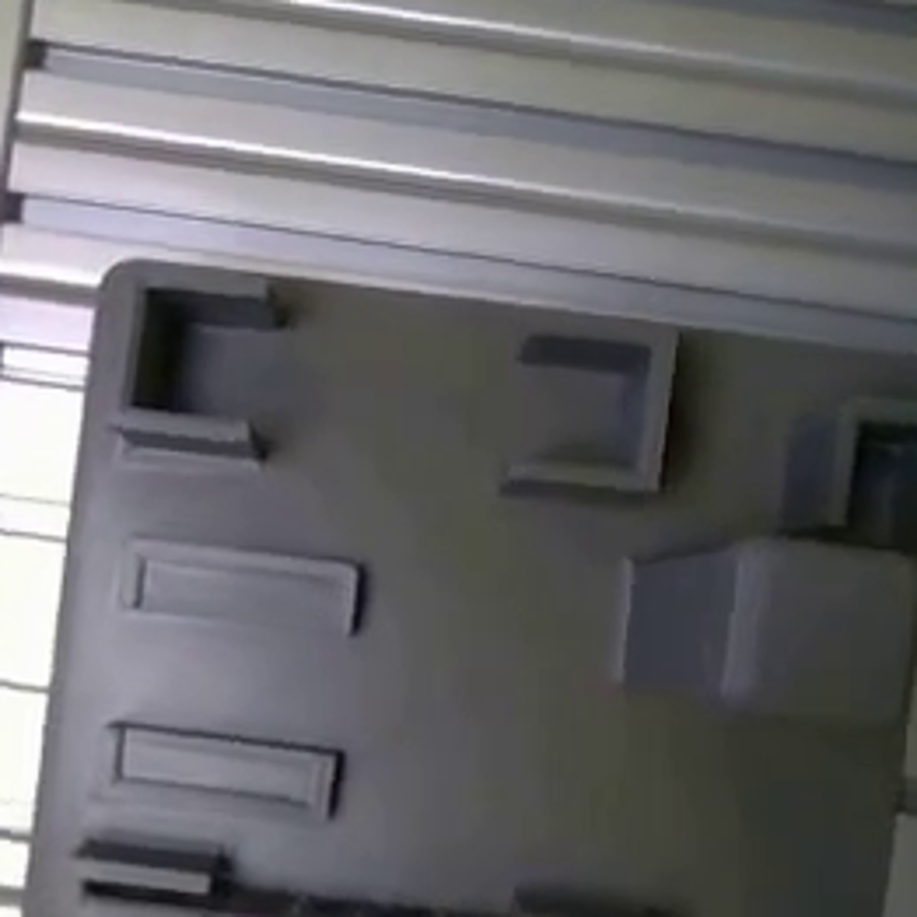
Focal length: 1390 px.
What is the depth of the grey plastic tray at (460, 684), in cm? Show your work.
True size ≈ 21.4 cm
Opposite edges: (57, 660), (898, 766)
Apparent size = √((898 − 57)² + (766 − 660)²) = 848 px
Distance from the camera = focal length × true size / apparent size = 1390 × 21.4 / 848 = 35.1 cm
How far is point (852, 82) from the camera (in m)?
0.351
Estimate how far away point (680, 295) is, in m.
0.353
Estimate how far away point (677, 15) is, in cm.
35.2
